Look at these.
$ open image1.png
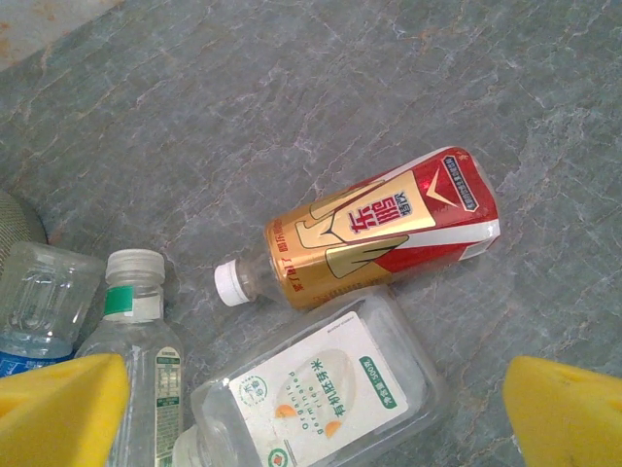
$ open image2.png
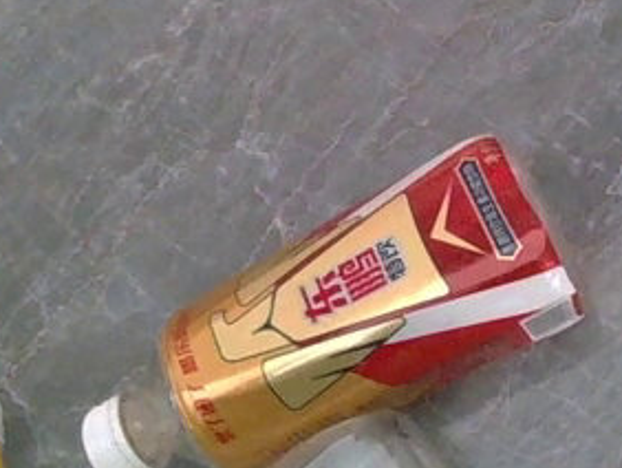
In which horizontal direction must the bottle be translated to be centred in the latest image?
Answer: left
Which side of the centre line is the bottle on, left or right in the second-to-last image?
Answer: right
